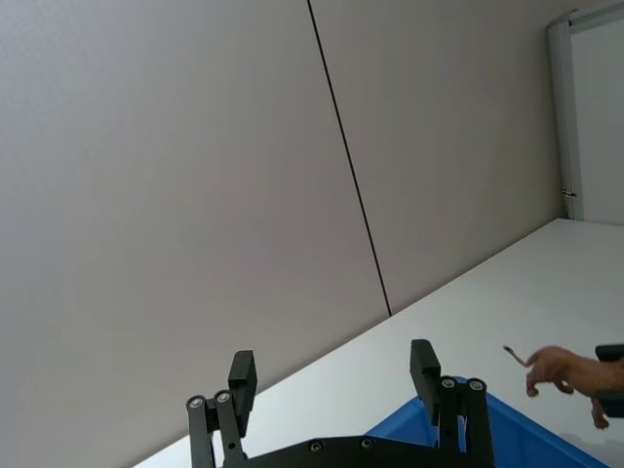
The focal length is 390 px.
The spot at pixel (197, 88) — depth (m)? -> approx. 0.442 metres
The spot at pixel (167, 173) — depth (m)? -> approx. 0.442 metres
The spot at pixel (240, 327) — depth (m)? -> approx. 0.510 metres
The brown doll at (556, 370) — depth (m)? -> approx. 0.287 metres
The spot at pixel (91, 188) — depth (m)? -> approx. 0.411 metres
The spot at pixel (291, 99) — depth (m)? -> approx. 0.493 metres
